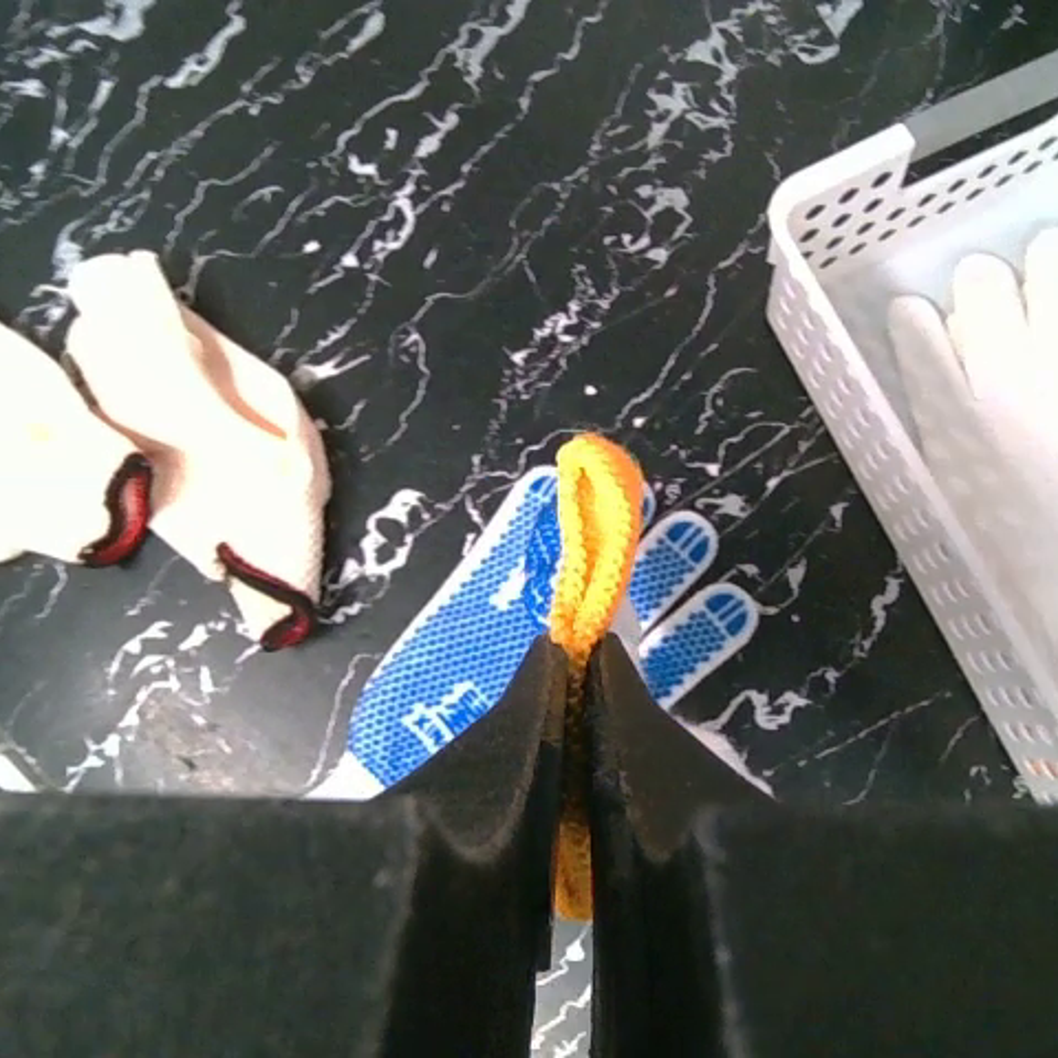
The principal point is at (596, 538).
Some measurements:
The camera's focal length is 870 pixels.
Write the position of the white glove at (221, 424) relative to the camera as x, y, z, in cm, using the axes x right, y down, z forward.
(-16.2, -5.0, 37.3)
